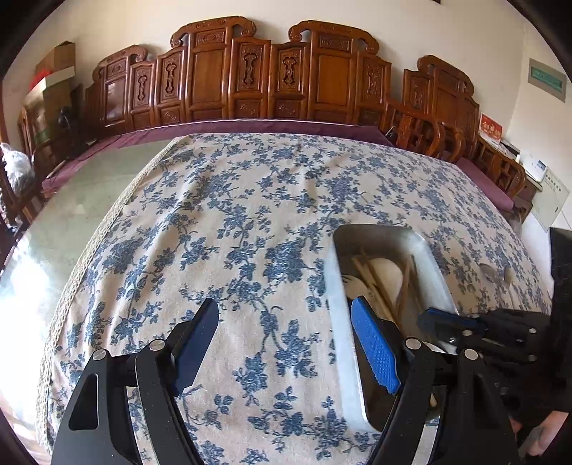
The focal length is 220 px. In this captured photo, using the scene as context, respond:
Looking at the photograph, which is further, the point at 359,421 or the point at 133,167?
the point at 133,167

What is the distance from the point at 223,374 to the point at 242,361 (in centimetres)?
2.2

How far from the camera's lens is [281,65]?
91.7cm

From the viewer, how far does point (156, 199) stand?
1.109 ft

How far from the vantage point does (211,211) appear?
32.1cm

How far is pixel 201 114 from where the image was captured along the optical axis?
1054mm

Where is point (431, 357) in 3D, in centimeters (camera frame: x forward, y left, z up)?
(6.3, -5.6, -4.4)

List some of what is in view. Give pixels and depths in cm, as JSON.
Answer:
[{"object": "tray", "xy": [336, 286], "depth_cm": 19.7}]

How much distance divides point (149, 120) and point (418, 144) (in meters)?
1.50

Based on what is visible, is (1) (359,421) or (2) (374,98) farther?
(2) (374,98)

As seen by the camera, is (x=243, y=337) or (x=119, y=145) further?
(x=119, y=145)

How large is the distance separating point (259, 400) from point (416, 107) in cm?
154.9

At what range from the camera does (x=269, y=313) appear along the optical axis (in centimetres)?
21.6

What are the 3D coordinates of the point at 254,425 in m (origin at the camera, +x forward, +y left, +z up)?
(0.136, 0.027, -0.153)

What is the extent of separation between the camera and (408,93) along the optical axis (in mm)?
959

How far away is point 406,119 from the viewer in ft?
2.70

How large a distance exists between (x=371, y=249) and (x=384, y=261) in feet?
0.08

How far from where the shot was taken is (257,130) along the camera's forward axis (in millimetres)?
909
